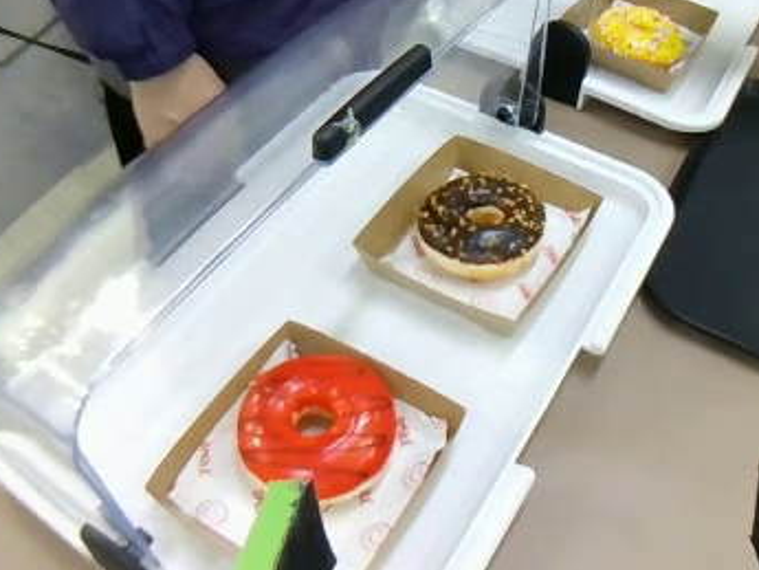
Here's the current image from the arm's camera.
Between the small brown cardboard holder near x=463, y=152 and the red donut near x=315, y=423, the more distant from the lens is the small brown cardboard holder.
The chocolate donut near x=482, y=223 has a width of 3.5 inches.
